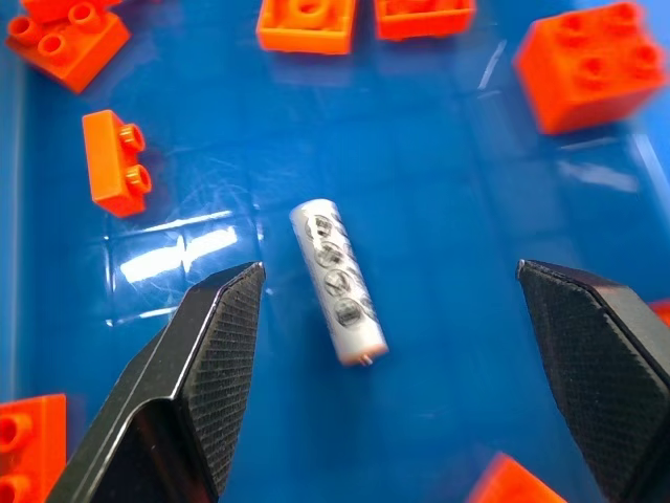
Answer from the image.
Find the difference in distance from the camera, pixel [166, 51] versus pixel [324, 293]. 0.041 m.
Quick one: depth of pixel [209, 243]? 0.139 m.
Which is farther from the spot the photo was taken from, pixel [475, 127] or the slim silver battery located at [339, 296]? Pixel [475, 127].
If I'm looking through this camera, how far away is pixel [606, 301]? 0.070 m.
